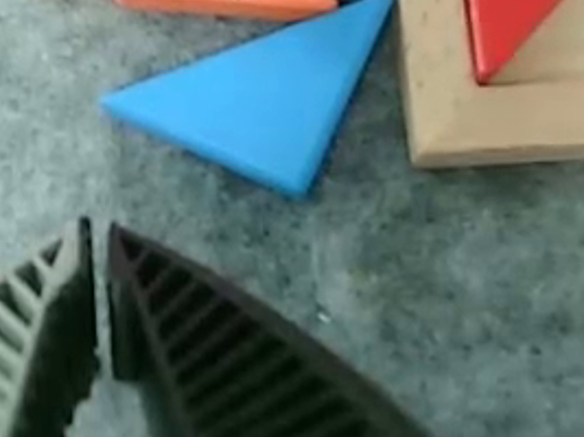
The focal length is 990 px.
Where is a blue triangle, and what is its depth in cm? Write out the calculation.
Location: (254, 108)
Opposite edges: (245, 44), (302, 196)
Span in the image = √((302 - 245)² + (196 - 44)²) = 162 px
True span ≈ 2.5 cm
Depth = focal length · true span / span in the image = 990 · 2.5 / 162 = 15.3 cm
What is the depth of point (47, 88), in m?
0.161
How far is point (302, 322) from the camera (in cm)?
14.8
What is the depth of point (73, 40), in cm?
16.3
